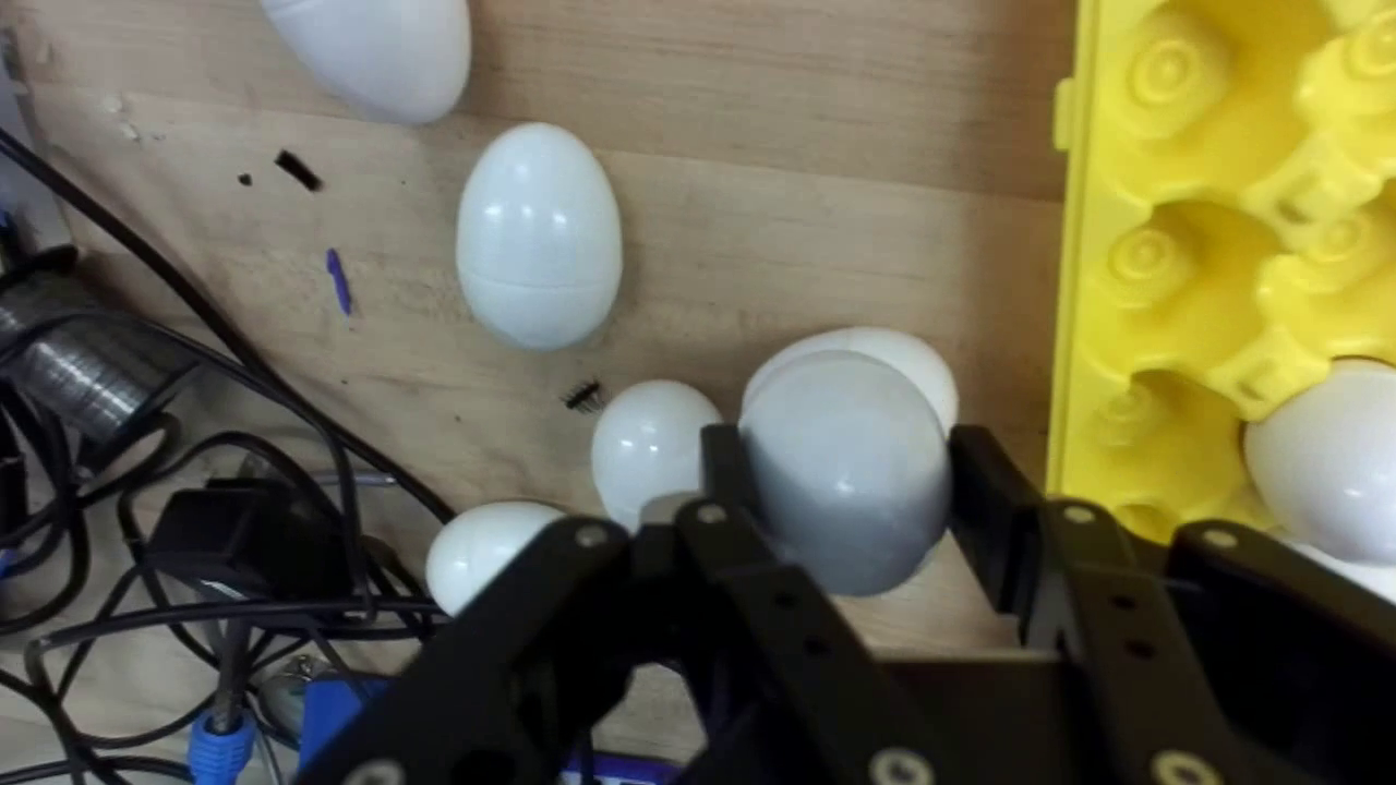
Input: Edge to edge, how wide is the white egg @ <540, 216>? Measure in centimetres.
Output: That'd be about 4.3 centimetres.
